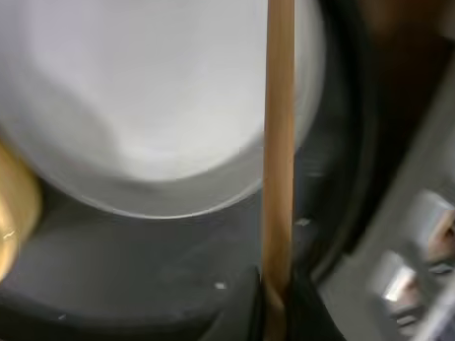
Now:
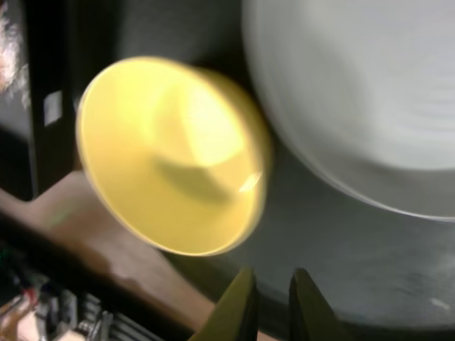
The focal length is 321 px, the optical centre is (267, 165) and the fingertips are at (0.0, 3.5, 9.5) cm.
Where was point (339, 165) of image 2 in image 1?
[101, 191]
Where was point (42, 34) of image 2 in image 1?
out of view
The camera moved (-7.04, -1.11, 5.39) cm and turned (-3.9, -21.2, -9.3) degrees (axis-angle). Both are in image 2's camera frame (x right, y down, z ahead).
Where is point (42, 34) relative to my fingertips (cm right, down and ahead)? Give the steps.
Same point in image 1: out of view, so can't triangulate
Depth by eye ≈ 20.0 cm
Right of the camera ≈ -14.2 cm
Down from the camera ≈ -8.3 cm
From the fingertips = (right, down, depth) − fingertips = (-14.2, -8.3, 20.0) − (0.0, 3.5, 9.5) = (-14.2, -11.8, 10.5) cm
Between the fingers? no
